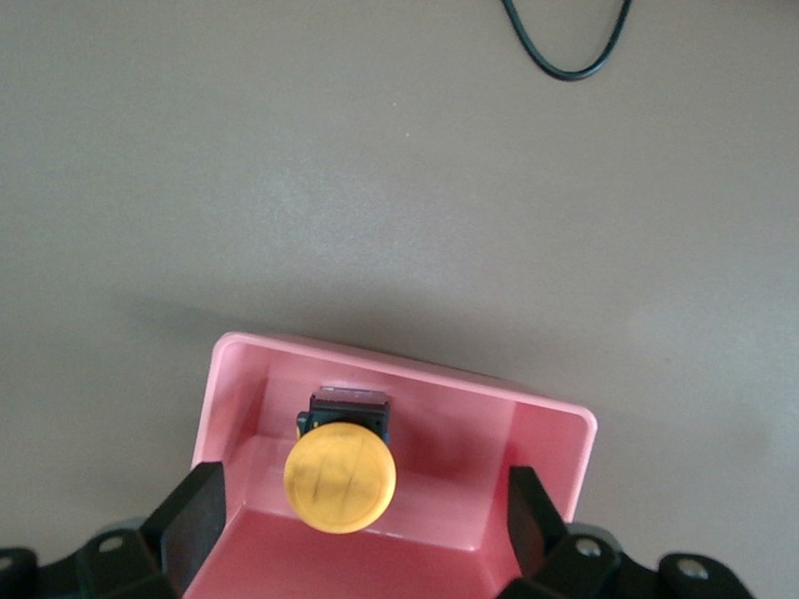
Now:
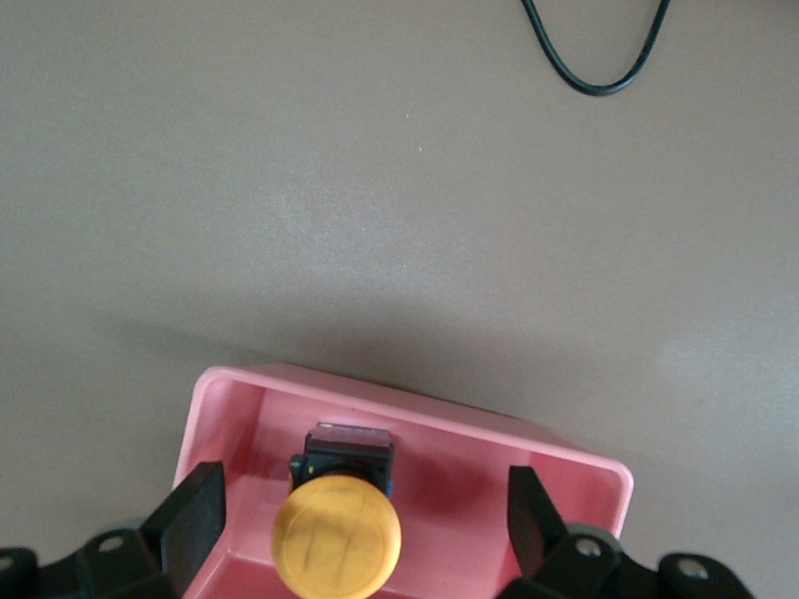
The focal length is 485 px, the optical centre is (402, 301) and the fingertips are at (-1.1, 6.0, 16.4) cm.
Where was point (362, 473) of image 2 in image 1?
[361, 423]
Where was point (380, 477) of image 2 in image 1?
[377, 428]
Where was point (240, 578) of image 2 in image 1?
[254, 525]
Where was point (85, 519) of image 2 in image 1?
[113, 483]
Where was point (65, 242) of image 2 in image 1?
[84, 228]
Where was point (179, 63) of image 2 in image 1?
[181, 59]
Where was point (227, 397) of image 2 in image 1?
[241, 360]
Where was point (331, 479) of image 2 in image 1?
[334, 426]
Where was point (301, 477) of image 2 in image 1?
[307, 429]
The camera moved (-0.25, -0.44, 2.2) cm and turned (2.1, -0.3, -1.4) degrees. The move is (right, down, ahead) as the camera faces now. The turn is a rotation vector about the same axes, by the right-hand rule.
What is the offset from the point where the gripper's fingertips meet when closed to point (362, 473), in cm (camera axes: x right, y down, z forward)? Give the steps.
Match in image 1: (361, 423)
Lens distortion: small
Without the rotation = (361, 423) rotated by (-2.1, 0.3, 1.4) degrees = (360, 441)
Shift in y = 441 - 473 = -32 px
Pixels from centre = 441 - 301 = 140 px
Depth = (focal length * move down - pixels from centre * move ahead) / shift = (485 * (-0.44) - 140 * 2.2) / (-32) = (-213.4 - 308) / (-32) = -521.4 / (-32) = 16.3 cm
Right of the camera = (x - centre x) * depth / focal length = (362 - 402) * 16.3 / 485 = -1.3 cm
Down from the camera = (y - centre y) * depth / focal length = (473 - 301) * 16.3 / 485 = 5.8 cm
Offset = (right, down, depth) - fingertips = (-1.3, 5.8, 16.3) - (-1.1, 6.0, 16.4) = (-0.2, -0.2, -0.1) cm
Would closing now pinch that exact spot? yes
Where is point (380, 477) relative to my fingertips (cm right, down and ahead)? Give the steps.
Match in image 1: (377, 428)
Lens distortion: small
Without the rotation = (377, 428) rotated by (-2.1, 0.3, 1.4) degrees = (376, 447)
Shift in y = 447 - 477 = -30 px
Pixels from centre = 447 - 301 = 146 px
Depth = (focal length * move down - pixels from centre * move ahead) / shift = (485 * (-0.44) - 146 * 2.2) / (-30) = (-213.4 - 321.2) / (-30) = -534.6 / (-30) = 17.8 cm
Right of the camera = (x - centre x) * depth / focal length = (380 - 402) * 17.8 / 485 = -0.8 cm
Down from the camera = (y - centre y) * depth / focal length = (477 - 301) * 17.8 / 485 = 6.5 cm
Offset = (right, down, depth) - fingertips = (-0.8, 6.5, 17.8) - (-1.1, 6.0, 16.4) = (0.3, 0.5, 1.4) cm
Would closing now pinch that exact spot? maybe
